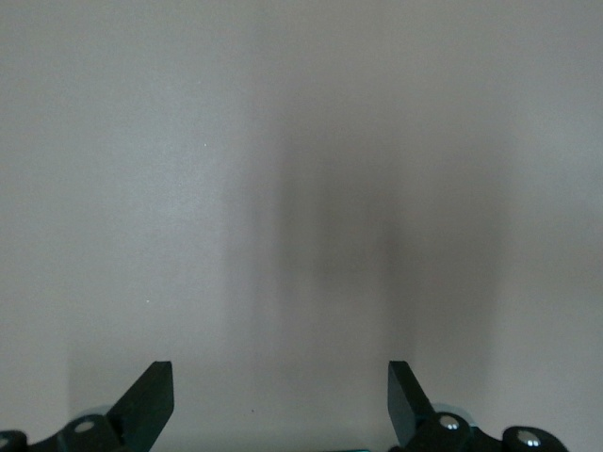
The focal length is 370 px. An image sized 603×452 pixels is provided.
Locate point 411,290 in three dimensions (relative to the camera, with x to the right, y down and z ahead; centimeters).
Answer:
(10.9, 6.2, 37.1)

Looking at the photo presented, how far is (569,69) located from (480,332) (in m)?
0.286

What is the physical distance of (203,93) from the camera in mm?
313

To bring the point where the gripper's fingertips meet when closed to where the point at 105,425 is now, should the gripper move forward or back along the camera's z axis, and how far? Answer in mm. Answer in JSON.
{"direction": "back", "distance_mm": 59}

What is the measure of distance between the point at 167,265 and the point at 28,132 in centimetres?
15.4

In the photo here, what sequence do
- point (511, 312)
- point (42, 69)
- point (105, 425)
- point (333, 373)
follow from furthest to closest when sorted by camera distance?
point (511, 312)
point (333, 373)
point (42, 69)
point (105, 425)

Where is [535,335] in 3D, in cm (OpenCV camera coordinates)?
(25.8, 11.8, 40.4)

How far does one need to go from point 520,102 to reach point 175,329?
403 mm

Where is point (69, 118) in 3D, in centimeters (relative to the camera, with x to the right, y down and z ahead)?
(-19.4, -9.2, 29.9)

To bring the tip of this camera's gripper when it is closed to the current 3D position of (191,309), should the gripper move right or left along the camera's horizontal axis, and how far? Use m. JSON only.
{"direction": "left", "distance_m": 0.094}

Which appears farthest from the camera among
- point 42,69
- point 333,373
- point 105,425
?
point 333,373

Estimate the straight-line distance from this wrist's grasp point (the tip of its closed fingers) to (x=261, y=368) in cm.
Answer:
20.8

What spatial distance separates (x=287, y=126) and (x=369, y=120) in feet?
0.254

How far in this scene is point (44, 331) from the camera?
0.318 metres

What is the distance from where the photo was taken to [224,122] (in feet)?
1.049

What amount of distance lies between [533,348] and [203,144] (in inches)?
16.26

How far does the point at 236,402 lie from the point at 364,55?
0.352 m

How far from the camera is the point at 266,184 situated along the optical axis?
0.333 metres

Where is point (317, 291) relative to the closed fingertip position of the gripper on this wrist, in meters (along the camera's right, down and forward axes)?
(0.023, -0.003, 0.191)

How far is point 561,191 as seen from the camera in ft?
1.262

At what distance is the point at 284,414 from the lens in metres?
0.367

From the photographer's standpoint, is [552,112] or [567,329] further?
[567,329]

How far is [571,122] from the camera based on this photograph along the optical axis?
1.234ft

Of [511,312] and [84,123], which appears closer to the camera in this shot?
[84,123]

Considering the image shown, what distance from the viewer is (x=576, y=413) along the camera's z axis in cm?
42.8

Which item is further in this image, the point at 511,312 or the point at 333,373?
the point at 511,312

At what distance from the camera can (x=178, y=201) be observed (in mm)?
322
